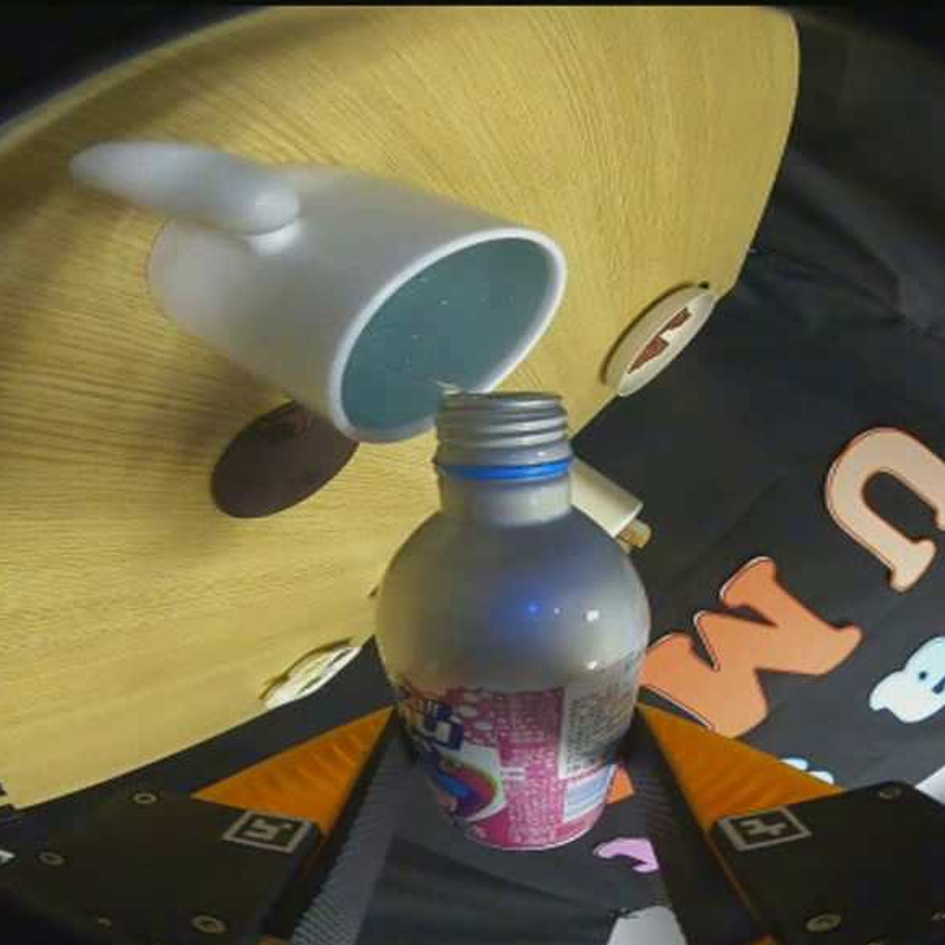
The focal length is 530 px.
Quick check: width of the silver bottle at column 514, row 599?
0.062 metres
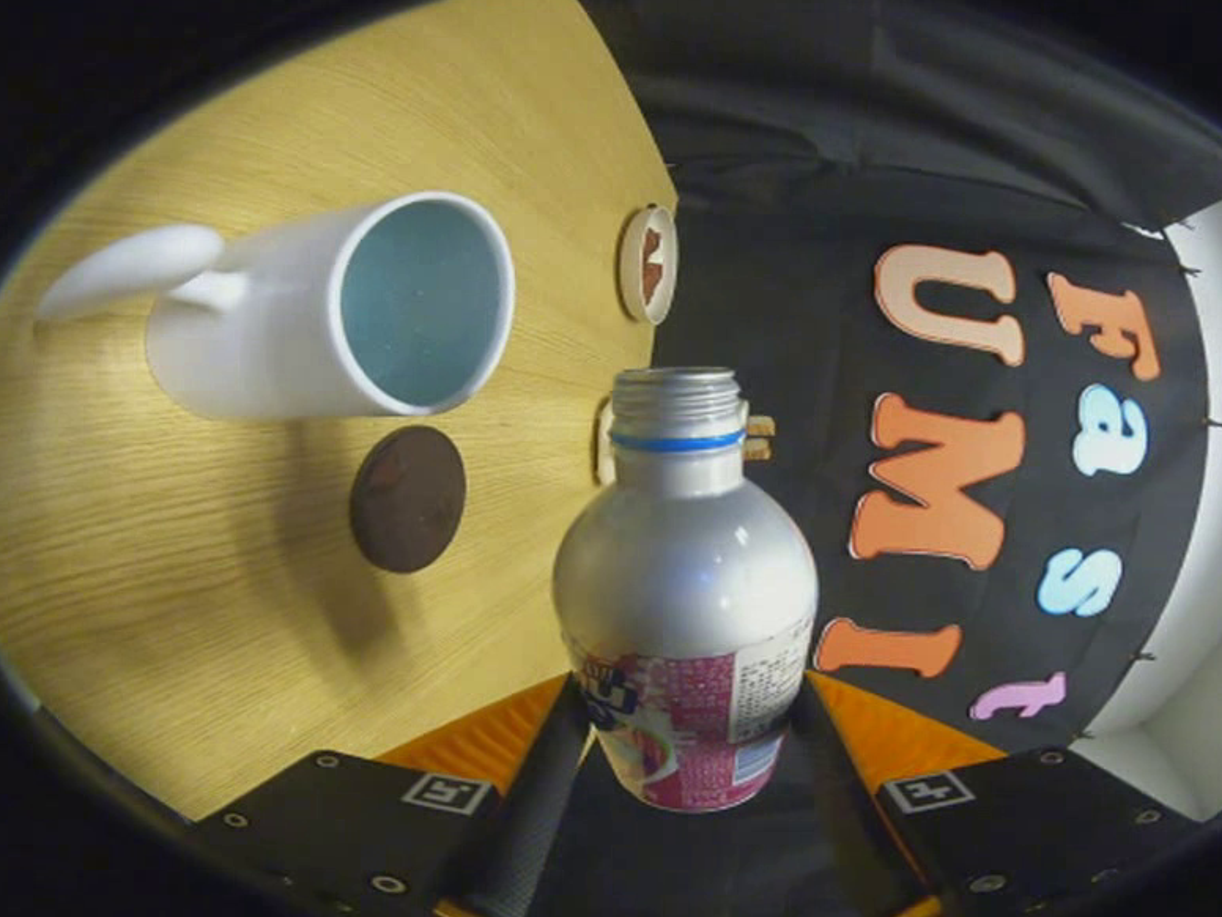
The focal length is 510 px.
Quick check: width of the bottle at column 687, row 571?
0.062 metres
